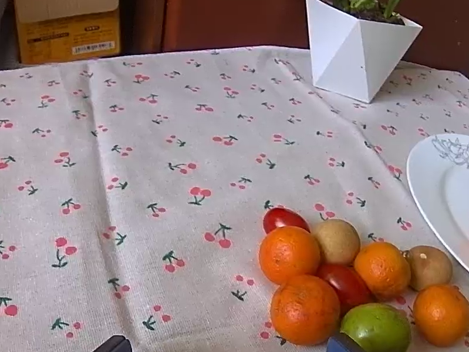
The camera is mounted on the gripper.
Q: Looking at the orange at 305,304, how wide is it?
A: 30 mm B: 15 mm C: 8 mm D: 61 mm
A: A
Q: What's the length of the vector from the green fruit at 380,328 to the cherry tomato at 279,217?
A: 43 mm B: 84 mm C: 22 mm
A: B
